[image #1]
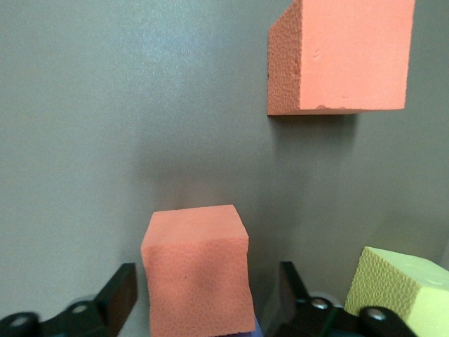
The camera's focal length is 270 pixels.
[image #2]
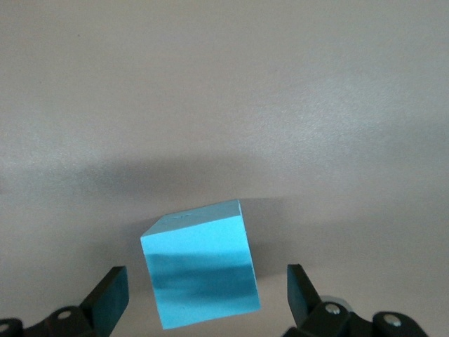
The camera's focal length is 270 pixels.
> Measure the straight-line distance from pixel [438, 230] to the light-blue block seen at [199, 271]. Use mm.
192mm.
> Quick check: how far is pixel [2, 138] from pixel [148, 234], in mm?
152mm.
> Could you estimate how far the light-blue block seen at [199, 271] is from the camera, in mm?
161mm.
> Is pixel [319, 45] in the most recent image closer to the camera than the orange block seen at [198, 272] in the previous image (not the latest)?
No.
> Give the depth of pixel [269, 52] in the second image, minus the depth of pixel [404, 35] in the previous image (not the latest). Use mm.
64mm.
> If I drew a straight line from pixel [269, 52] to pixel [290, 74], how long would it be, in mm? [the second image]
23mm.
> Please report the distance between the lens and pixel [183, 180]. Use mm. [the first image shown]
199mm.
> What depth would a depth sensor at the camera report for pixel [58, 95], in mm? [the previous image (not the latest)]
180mm.
